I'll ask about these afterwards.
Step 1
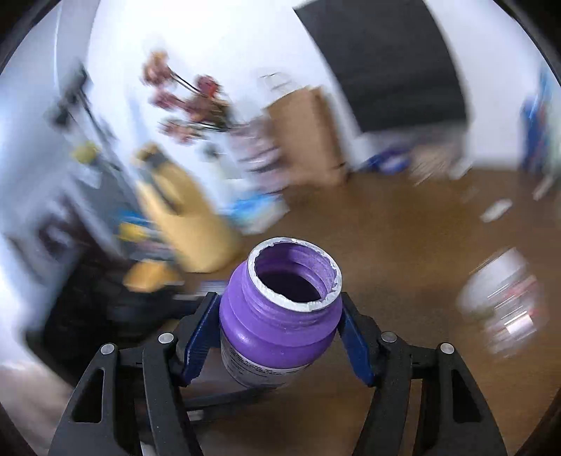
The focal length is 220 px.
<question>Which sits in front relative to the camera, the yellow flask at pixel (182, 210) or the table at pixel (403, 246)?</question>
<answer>table</answer>
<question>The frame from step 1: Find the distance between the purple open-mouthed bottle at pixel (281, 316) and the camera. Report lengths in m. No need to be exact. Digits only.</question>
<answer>0.08</answer>
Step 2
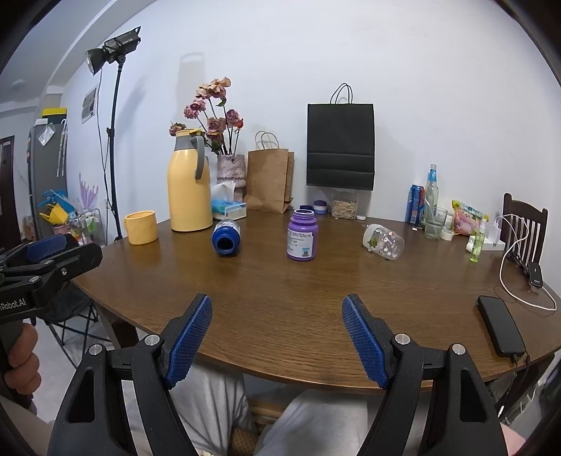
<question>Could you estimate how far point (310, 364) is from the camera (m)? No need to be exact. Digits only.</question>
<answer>0.20</answer>
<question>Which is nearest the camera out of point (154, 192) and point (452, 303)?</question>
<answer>point (452, 303)</answer>
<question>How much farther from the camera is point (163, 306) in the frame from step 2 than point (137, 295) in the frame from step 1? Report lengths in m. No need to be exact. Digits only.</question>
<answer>0.12</answer>
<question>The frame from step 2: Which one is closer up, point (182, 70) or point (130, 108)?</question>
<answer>point (182, 70)</answer>
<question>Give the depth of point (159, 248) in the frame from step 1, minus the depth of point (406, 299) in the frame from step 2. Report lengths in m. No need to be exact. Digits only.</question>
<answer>1.63</answer>
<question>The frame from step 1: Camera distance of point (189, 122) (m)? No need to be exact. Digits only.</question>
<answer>0.56</answer>
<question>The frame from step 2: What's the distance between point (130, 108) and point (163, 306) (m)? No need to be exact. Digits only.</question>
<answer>1.51</answer>
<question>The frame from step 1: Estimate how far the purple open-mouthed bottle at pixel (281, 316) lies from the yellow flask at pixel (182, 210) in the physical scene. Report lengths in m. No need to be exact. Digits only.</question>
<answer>0.39</answer>
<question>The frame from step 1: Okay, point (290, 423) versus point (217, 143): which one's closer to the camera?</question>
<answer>point (290, 423)</answer>
